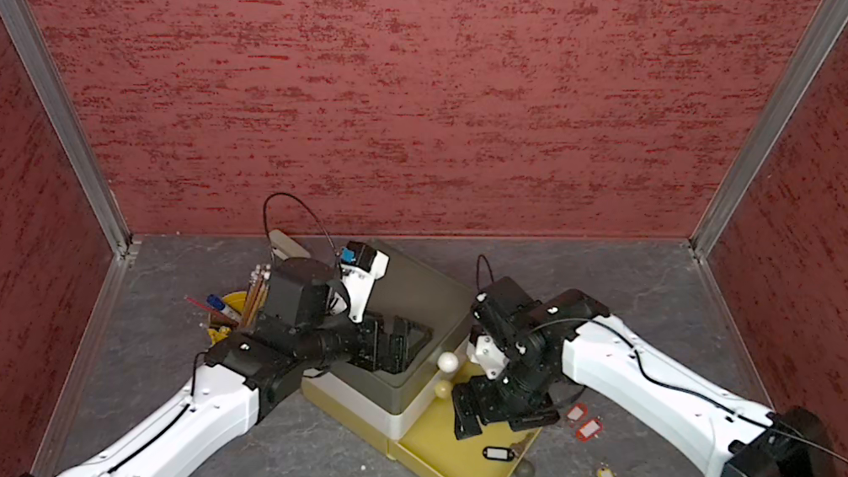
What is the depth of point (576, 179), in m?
1.167
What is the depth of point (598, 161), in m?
1.129
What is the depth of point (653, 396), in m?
0.531
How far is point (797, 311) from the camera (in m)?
0.994
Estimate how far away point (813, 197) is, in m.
0.967
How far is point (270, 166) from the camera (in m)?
1.137
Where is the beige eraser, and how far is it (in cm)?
(279, 243), 118.4 cm
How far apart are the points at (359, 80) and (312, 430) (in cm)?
57.0
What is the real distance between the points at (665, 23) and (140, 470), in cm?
94.1
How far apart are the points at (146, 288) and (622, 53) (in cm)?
92.6
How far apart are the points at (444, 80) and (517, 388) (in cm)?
54.1
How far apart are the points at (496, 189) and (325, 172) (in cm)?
32.9
